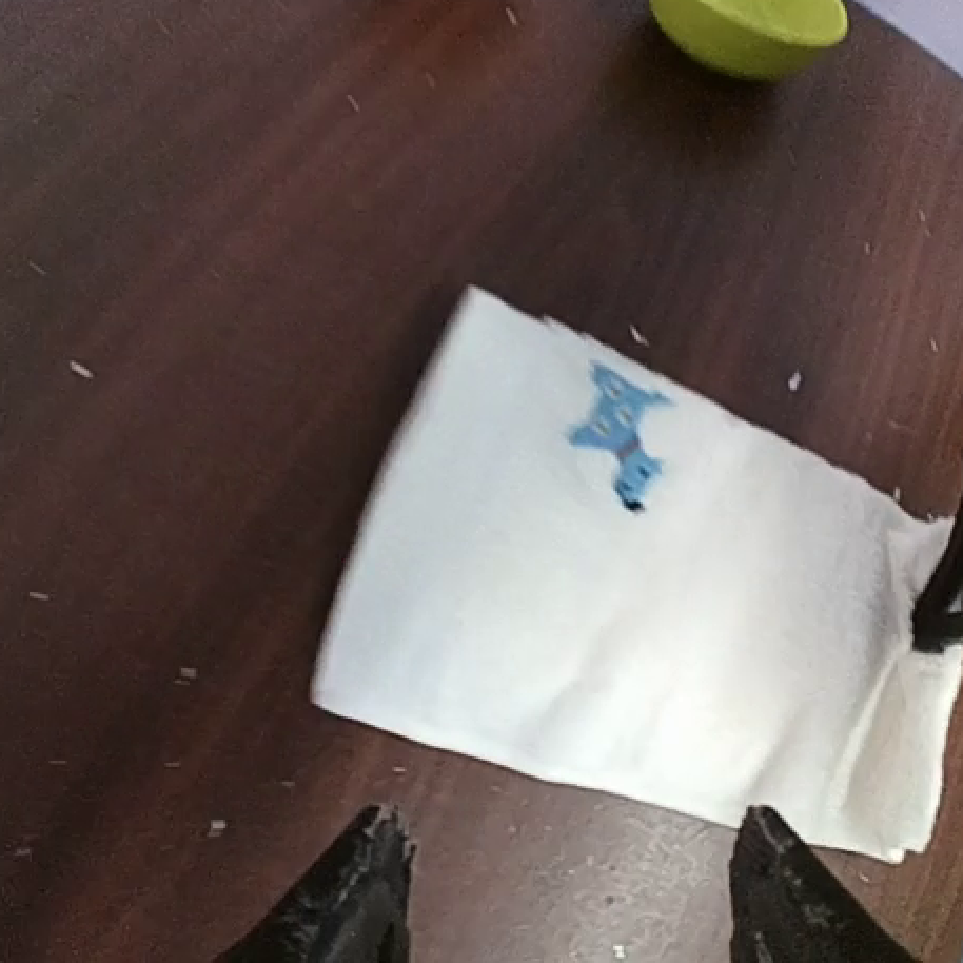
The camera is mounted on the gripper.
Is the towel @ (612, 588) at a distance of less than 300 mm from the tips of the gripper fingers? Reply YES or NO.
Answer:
YES
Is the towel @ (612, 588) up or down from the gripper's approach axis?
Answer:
Down
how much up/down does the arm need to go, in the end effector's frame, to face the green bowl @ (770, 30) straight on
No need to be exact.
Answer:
Up 166 mm
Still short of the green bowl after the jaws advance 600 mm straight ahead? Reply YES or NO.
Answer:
NO
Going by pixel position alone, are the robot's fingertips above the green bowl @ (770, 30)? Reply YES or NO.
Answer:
NO
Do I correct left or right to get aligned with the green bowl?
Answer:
Right
